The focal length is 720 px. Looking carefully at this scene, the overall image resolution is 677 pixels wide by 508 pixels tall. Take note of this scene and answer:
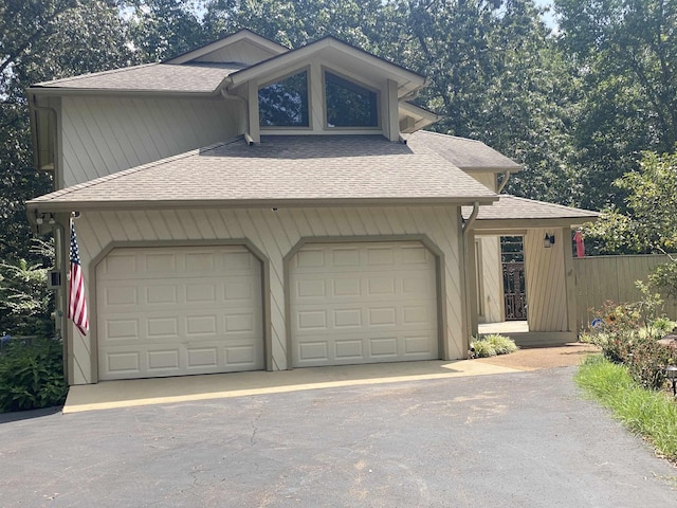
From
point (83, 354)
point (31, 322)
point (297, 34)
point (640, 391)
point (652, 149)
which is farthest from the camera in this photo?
point (297, 34)

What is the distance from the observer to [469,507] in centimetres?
532

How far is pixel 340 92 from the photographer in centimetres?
1512

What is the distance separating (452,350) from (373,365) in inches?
60.5

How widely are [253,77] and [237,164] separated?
2132mm

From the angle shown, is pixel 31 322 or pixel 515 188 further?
pixel 515 188

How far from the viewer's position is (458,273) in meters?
13.4

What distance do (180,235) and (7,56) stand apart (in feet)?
58.7

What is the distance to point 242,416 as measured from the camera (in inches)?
349

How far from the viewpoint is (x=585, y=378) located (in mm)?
9922

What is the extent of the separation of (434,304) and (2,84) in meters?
20.2

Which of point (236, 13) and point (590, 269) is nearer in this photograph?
point (590, 269)

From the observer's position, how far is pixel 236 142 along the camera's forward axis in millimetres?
14461

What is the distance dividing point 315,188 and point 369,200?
0.96 metres

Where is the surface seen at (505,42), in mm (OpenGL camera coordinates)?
(7893, 9997, -34156)

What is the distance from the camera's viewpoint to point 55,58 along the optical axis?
2536 centimetres

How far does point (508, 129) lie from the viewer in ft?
104

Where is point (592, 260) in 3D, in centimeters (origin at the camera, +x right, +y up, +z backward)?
(603, -16, -1708)

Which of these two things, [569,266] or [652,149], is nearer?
[569,266]

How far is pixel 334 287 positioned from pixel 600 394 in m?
5.37

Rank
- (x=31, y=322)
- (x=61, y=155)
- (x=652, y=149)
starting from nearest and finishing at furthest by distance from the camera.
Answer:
(x=61, y=155) → (x=31, y=322) → (x=652, y=149)

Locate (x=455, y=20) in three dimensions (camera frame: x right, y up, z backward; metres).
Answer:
(5.55, 11.07, -34.22)

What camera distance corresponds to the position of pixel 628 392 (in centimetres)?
857
